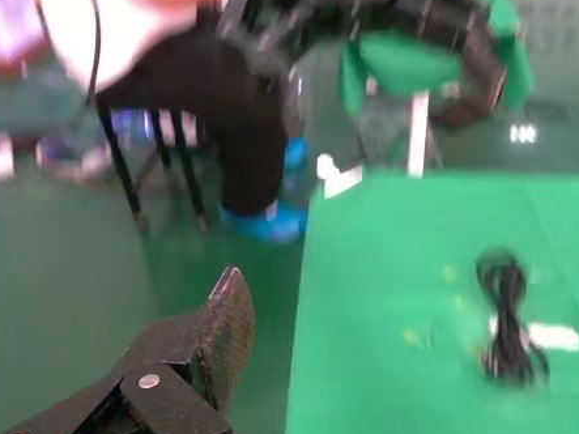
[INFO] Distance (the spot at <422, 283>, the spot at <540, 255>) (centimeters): 16.3
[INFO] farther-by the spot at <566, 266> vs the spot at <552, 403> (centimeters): 15.2
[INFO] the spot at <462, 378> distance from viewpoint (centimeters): 54.8
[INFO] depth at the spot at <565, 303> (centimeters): 61.2
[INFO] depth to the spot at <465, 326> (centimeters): 60.2
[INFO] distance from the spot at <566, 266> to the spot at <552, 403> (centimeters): 21.5
